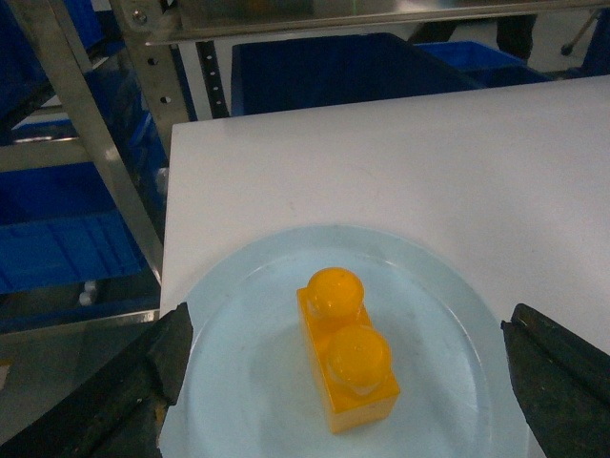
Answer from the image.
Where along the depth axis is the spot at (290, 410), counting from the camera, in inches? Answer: Approximately 7.5 in.
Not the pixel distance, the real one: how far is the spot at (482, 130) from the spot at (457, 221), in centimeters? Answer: approx 13.4 cm
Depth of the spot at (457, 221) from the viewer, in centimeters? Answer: Depth: 27.9 cm.
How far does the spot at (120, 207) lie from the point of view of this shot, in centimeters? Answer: 55.4 cm from the camera.
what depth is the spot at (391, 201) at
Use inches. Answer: 11.6 in from the camera.
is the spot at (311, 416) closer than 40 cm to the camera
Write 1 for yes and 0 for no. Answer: 1
